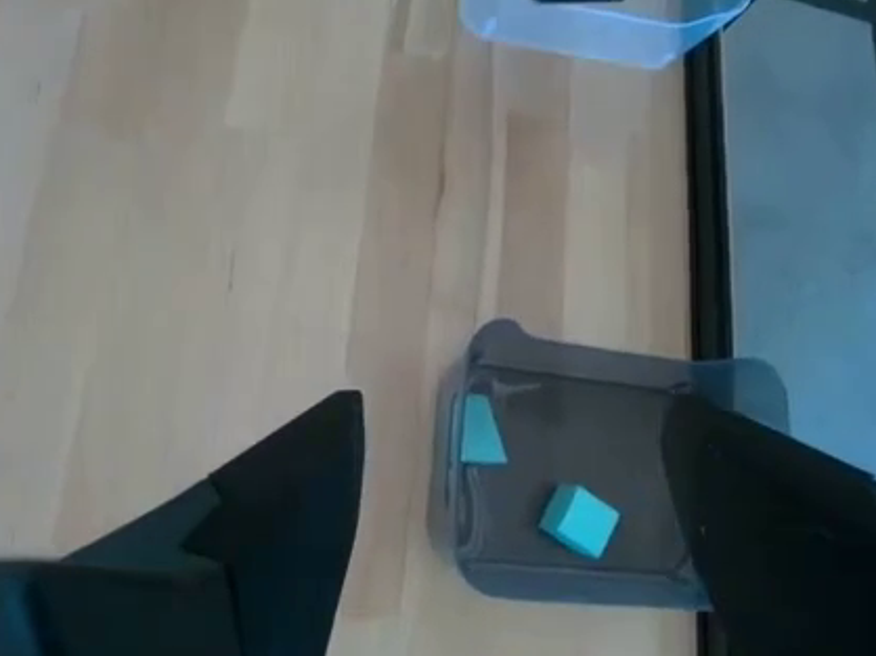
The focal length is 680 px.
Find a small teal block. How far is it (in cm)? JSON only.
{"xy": [581, 516], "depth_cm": 39.5}
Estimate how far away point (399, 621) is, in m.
0.387
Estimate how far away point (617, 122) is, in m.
0.511
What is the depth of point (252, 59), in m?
0.443
